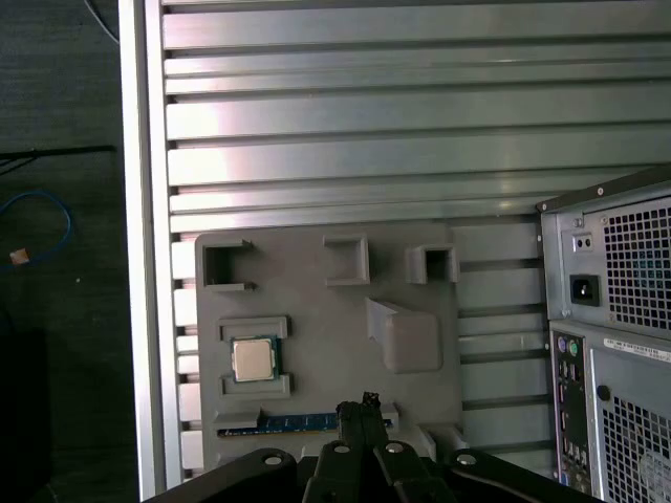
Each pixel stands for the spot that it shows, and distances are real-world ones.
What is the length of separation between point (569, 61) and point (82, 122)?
1.299m

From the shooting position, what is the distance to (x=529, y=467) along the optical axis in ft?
1.188

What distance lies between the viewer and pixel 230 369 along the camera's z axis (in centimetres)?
34.4

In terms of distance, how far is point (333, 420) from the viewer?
0.334 meters

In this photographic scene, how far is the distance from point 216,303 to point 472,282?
0.722 feet

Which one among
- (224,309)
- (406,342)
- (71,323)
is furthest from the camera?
(71,323)

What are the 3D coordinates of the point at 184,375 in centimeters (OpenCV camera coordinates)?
(-12.8, 10.1, 35.4)

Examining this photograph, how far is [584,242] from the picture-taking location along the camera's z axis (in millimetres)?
324

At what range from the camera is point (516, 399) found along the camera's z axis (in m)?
0.364

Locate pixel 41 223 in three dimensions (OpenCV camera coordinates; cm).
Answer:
(-86.3, -9.9, 121.2)

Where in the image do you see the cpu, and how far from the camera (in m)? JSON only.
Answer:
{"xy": [252, 359], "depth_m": 0.333}

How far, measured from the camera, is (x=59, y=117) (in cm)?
121.9

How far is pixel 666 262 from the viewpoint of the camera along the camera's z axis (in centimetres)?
24.6

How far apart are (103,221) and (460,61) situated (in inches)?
45.54

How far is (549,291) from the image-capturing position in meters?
0.354

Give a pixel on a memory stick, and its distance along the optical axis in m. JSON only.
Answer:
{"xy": [294, 421], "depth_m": 0.335}

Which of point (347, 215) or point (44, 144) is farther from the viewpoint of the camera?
point (44, 144)

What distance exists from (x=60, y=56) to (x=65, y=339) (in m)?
0.839

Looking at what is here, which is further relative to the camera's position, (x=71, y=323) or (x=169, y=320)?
(x=71, y=323)
